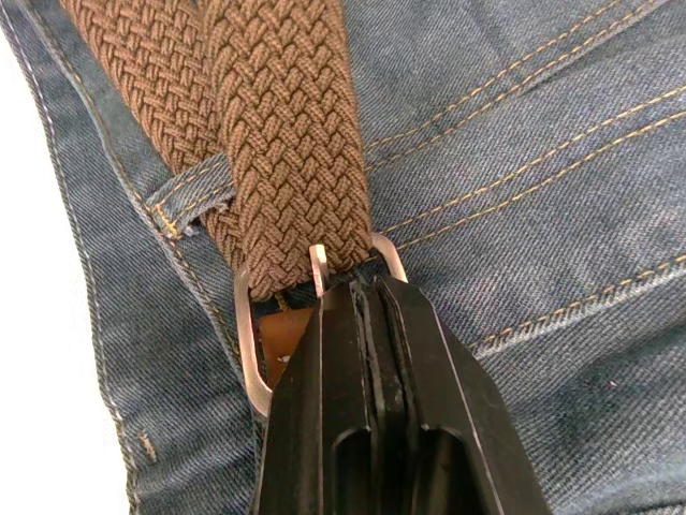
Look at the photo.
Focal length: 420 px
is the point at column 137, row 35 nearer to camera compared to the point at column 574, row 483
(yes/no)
no
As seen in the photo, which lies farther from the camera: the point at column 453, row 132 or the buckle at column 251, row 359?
point at column 453, row 132
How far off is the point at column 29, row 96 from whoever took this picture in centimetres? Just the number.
15.0
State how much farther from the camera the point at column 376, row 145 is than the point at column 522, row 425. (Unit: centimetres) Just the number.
2.3
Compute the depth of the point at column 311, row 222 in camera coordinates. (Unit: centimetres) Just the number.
9.5
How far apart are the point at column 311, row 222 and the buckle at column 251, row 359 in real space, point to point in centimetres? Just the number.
3.3
